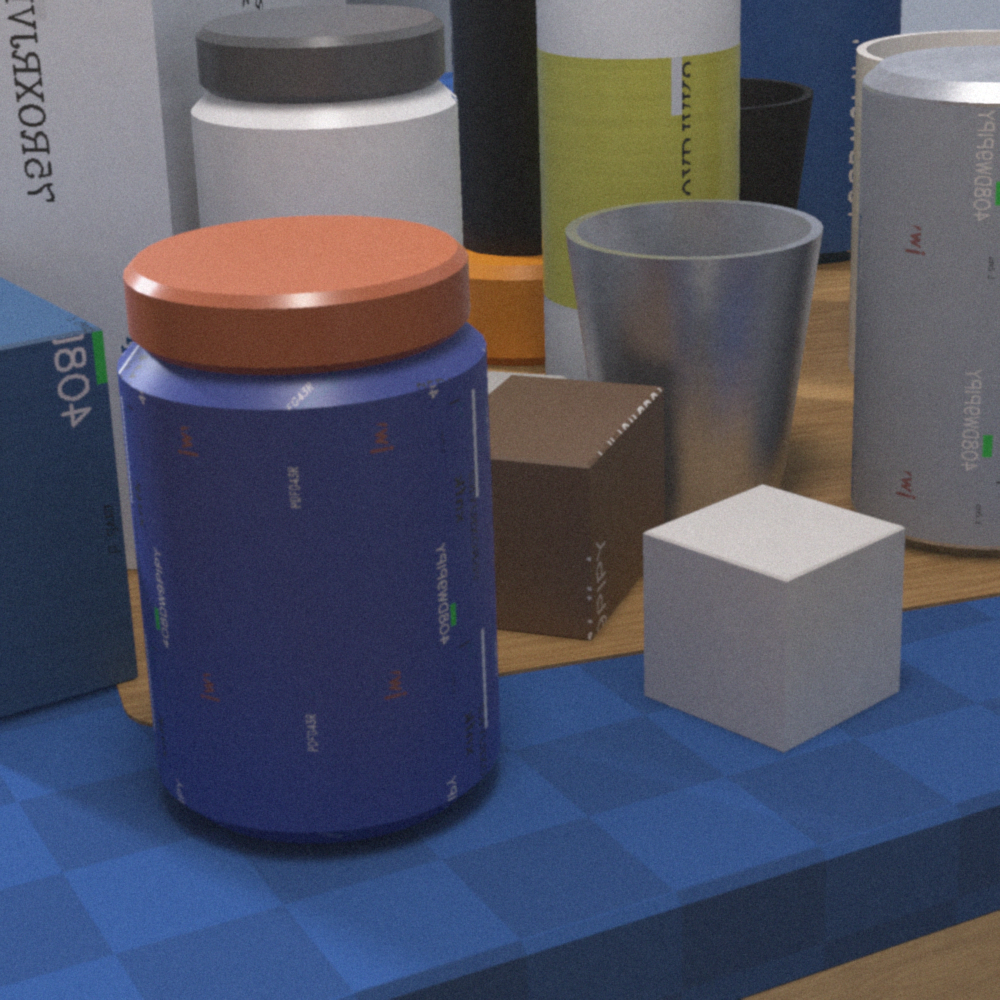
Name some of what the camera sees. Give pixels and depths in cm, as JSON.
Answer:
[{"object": "cup", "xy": [701, 330], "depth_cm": 53.9}, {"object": "jar", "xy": [312, 523], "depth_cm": 38.6}]

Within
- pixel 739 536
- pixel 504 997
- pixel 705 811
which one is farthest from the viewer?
pixel 739 536

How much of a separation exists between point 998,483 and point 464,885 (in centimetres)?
20.1

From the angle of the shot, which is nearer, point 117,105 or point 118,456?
point 117,105

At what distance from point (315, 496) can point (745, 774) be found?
117 millimetres

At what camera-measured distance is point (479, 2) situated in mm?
686

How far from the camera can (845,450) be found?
62.3 cm

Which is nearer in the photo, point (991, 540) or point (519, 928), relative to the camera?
point (519, 928)

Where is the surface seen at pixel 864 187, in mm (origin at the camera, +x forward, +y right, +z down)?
(534, 93, -79)

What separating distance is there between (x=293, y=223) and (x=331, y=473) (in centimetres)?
6.9

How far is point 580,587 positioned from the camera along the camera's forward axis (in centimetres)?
49.8

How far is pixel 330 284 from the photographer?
38.1 cm

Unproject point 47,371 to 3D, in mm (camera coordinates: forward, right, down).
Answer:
(456, -98, -28)

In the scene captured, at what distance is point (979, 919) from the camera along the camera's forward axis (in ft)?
6.408

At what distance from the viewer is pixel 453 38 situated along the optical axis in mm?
703

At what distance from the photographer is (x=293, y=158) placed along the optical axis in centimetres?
48.2

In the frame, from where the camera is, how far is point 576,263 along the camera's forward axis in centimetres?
55.5

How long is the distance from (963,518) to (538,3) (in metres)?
0.200
